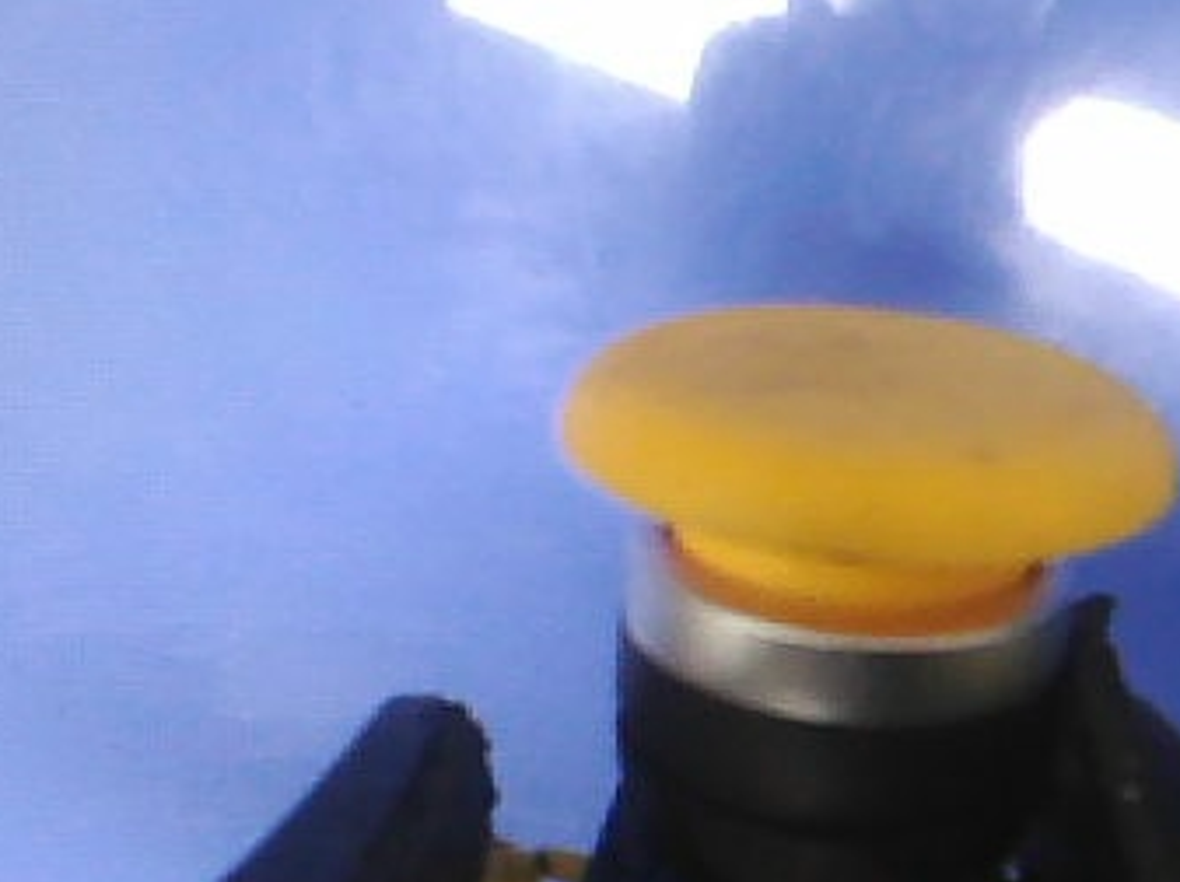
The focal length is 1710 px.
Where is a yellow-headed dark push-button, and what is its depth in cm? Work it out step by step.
Location: (849, 470)
Edges: (564, 437), (1166, 504)
Size in pixels = √((1166 − 564)² + (504 − 437)²) = 606 px
Physical size ≈ 3.9 cm
Distance = focal length × physical size / size in pixels = 1710 × 3.9 / 606 = 11.0 cm
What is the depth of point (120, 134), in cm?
16.5
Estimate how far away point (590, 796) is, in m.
0.17
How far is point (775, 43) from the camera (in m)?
0.16
